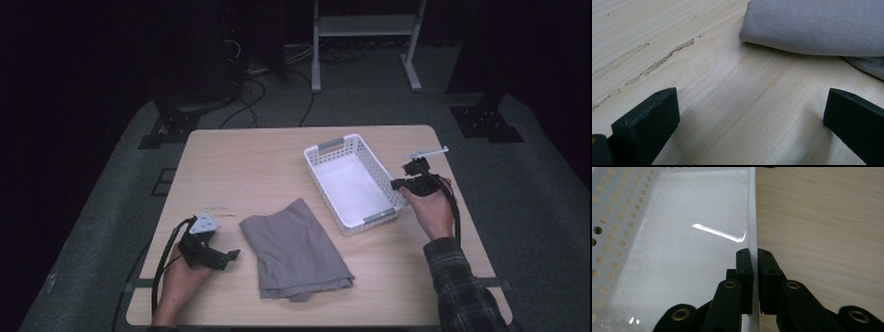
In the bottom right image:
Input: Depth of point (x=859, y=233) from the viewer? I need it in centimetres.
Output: 18.2 centimeters
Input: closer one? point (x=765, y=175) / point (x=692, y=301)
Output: point (x=692, y=301)
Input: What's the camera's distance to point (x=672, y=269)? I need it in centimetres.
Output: 17.8 centimeters
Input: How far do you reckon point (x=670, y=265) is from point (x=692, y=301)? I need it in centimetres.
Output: 5.4 centimeters
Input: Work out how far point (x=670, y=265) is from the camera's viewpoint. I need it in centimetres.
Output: 18.0 centimeters
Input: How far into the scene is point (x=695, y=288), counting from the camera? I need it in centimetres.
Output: 16.5 centimeters
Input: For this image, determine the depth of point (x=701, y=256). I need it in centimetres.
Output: 18.0 centimeters
